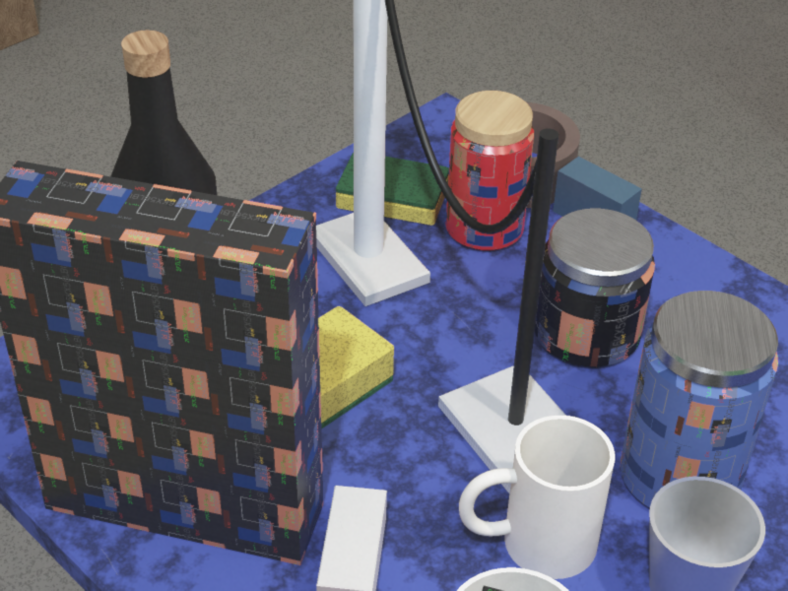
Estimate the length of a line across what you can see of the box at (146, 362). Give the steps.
Actual span ≈ 20.0 cm
Edge pixels: (10, 362), (319, 362)
Span in the image = 319 - 10 = 309 px
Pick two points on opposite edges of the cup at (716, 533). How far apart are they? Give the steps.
Actual span ≈ 7.4 cm
Edge pixels: (649, 533), (764, 533)
Span in the image = 764 - 649 = 115 px
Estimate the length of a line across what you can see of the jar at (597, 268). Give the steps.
Actual span ≈ 12.6 cm
Edge pixels: (586, 366), (605, 208)
Span in the image = sqrt((605 - 586)^2 + (366 - 208)^2) = 159 px
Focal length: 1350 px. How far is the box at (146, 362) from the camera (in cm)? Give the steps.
Distance from the camera = focal length * actual span / span in the image = 1350 * 20.0 / 309 = 87.4 cm
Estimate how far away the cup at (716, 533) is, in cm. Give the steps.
Distance from the camera = focal length * actual span / span in the image = 1350 * 7.4 / 115 = 86.9 cm
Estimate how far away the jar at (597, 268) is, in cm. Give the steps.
Distance from the camera = focal length * actual span / span in the image = 1350 * 12.6 / 159 = 107.0 cm
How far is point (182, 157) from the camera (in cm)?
92.2
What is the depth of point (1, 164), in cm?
232.2
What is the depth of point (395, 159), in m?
1.252
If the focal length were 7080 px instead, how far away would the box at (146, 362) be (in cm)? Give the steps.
Distance from the camera = focal length * actual span / span in the image = 7080 * 20.0 / 309 = 458.3 cm
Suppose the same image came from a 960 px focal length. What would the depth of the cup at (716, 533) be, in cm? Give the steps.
Distance from the camera = focal length * actual span / span in the image = 960 * 7.4 / 115 = 61.8 cm
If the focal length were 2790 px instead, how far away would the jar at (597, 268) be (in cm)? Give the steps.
Distance from the camera = focal length * actual span / span in the image = 2790 * 12.6 / 159 = 221.1 cm
